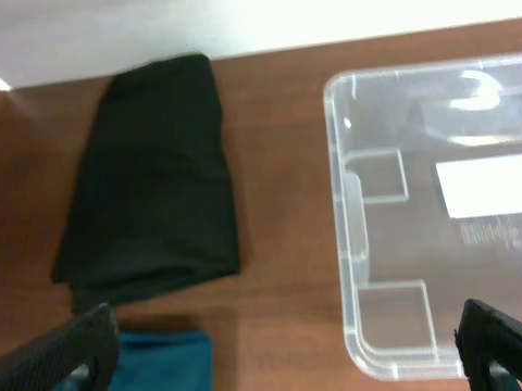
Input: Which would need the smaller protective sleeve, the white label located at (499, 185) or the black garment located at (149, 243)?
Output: The white label.
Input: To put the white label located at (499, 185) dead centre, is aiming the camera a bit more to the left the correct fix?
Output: No.
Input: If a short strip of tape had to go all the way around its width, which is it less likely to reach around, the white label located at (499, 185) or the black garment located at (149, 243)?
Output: The black garment.
